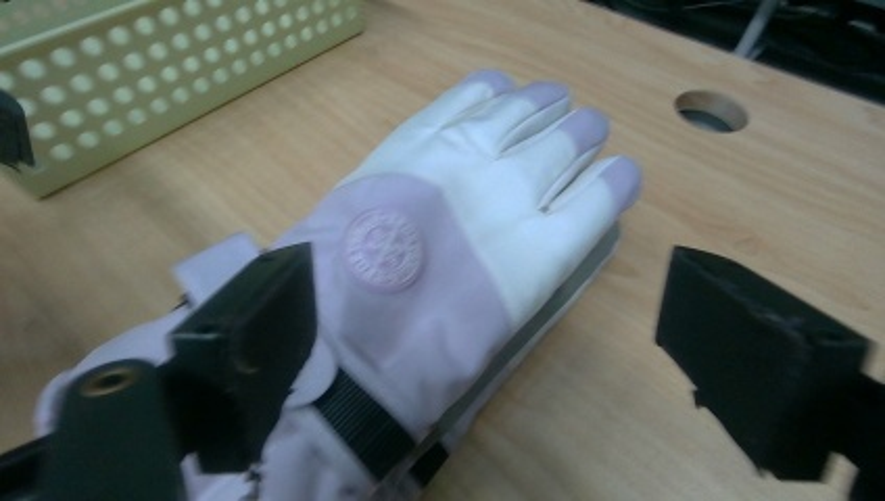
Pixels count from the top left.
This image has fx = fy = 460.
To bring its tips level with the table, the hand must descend 0.106m.
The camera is 0.200m above the table.
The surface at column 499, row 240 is 0.069m above the table.
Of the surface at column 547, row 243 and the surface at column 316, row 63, the surface at column 316, row 63 is lower.
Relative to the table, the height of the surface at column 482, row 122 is 0.079m.
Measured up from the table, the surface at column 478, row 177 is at 0.075m.
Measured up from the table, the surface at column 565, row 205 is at 0.068m.
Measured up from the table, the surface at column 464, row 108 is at 0.076m.
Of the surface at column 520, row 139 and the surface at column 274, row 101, the surface at column 274, row 101 is lower.
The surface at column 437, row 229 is 0.073m above the table.
